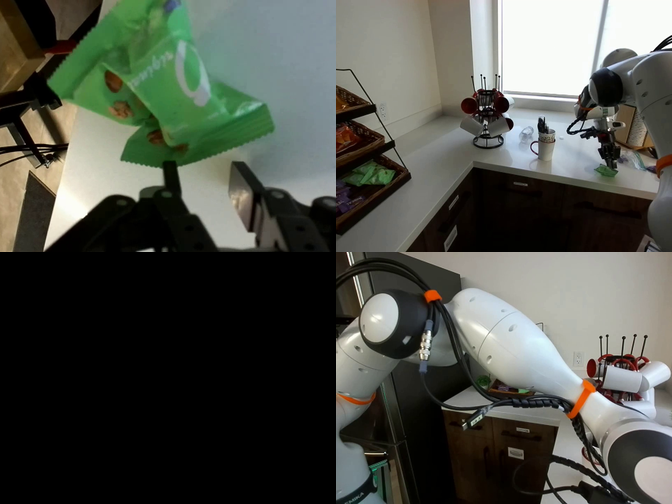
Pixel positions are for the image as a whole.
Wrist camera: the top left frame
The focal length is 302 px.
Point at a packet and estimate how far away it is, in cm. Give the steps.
Position in the image: (165, 95)
Opposite edges: (98, 23), (207, 157)
Size in pixels = √((207 - 98)² + (157 - 23)²) = 173 px
Actual size ≈ 8.7 cm
Distance from the camera = focal length · actual size / size in pixels = 302 · 8.7 / 173 = 15.2 cm
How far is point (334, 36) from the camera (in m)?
0.130
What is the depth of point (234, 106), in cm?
13.9
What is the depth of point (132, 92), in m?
0.159
